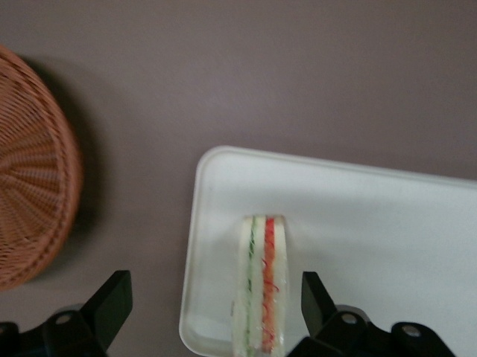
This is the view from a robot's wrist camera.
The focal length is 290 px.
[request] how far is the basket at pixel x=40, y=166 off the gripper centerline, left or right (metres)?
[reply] left 0.227
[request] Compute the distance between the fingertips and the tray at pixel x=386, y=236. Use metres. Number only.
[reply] 0.247
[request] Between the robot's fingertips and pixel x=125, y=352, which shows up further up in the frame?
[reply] the robot's fingertips
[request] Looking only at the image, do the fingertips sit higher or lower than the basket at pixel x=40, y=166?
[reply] lower
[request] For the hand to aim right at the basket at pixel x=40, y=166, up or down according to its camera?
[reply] up
